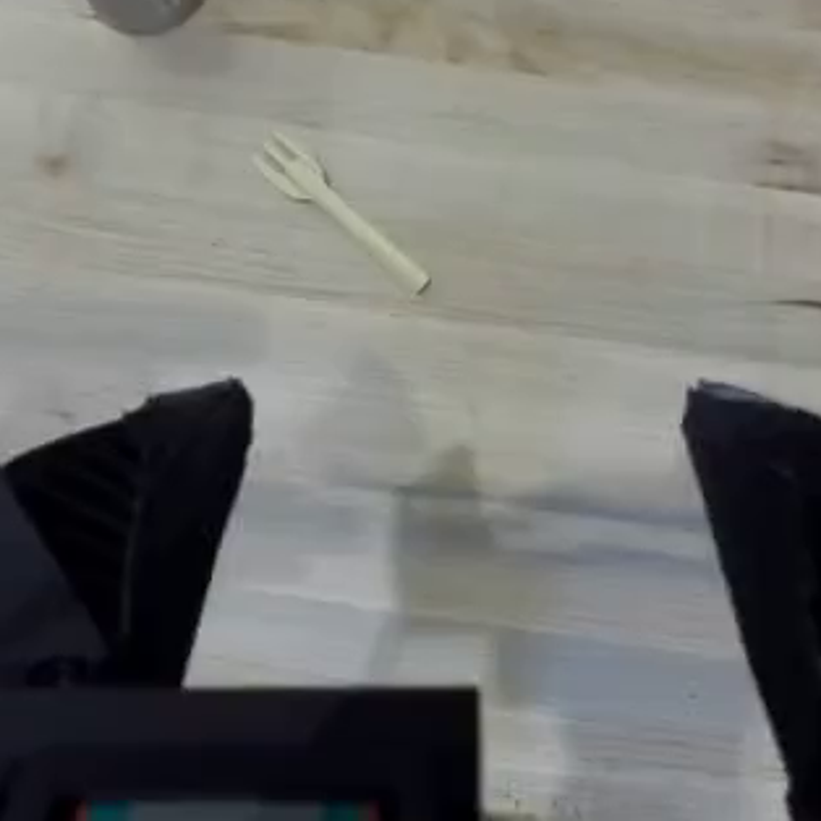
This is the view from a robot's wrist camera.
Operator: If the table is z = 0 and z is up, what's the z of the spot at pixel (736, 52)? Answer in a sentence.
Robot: Relative to the table, the height of the spot at pixel (736, 52) is 0.000m.
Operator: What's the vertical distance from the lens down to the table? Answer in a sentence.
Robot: The lens's height over the table is 0.480m.
